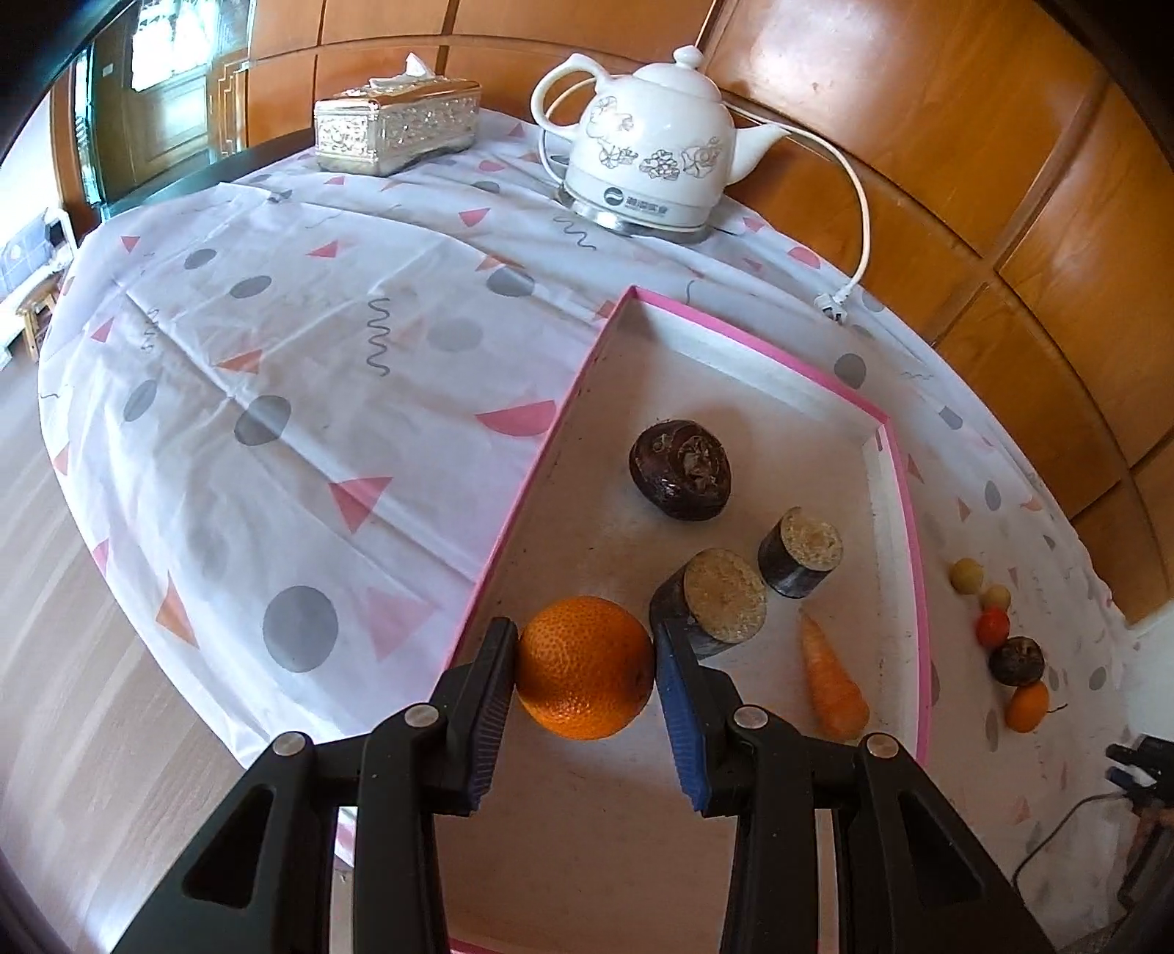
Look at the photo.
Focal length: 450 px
[request] Which side of centre, right or left, is the only one the part of the pink-rimmed shallow white tray at (771, 360) is present in?
[reply] right
[request] Trimming the picture strip by strip from its bottom, does the white flowered kettle survive longer than the dark wrinkled round fruit at (679, 470)?
[reply] yes
[request] With y measured upward from the image's bottom edge, is the y of the white flowered kettle greater than the y of the round orange fruit at (584, 666)?
[reply] yes
[request] Would swinging the camera right bring the pink-rimmed shallow white tray at (771, 360) closer to the middle of the image?
[reply] yes
